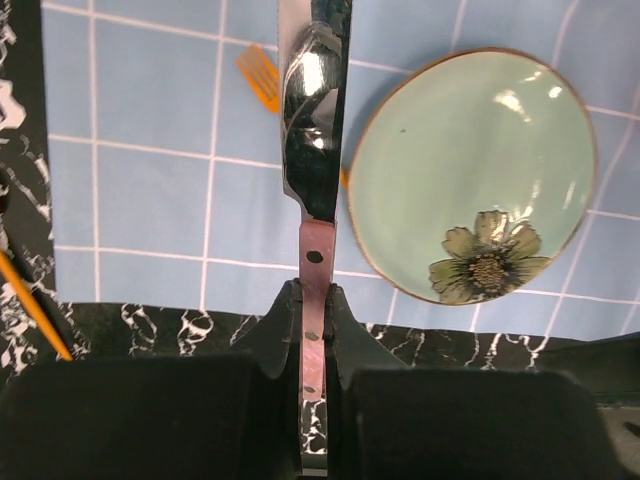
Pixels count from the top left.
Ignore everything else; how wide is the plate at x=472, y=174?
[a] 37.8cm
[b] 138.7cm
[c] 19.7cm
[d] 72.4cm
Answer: c
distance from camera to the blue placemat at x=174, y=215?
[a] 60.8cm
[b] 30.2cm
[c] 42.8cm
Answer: b
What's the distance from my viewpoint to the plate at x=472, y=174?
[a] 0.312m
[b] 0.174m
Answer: a
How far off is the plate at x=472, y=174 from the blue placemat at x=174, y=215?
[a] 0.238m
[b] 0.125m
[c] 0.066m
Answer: a
